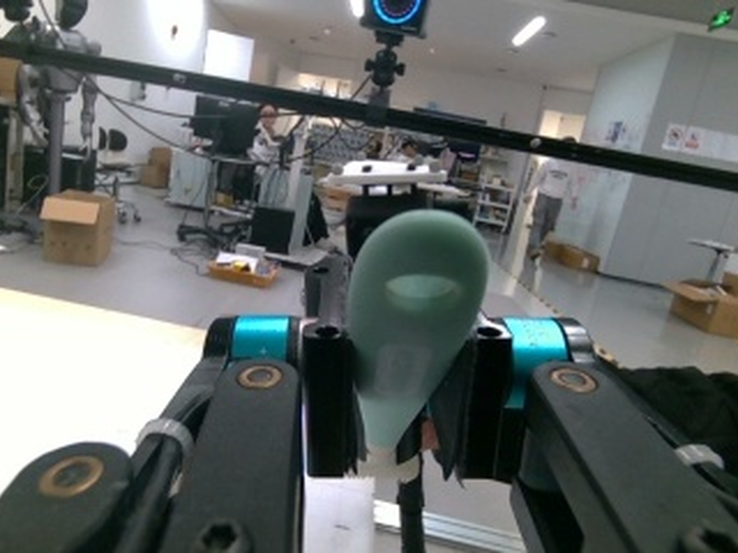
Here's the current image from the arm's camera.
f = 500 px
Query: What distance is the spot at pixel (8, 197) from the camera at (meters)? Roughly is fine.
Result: about 3.01 meters
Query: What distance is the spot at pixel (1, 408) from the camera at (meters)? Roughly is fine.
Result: about 0.39 meters
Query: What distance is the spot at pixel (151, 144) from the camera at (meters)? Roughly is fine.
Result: about 4.24 meters
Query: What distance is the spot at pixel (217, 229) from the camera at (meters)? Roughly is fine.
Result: about 3.65 meters
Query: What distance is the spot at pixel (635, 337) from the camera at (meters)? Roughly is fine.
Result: about 3.42 meters
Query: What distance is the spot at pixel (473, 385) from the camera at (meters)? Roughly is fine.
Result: about 0.09 meters
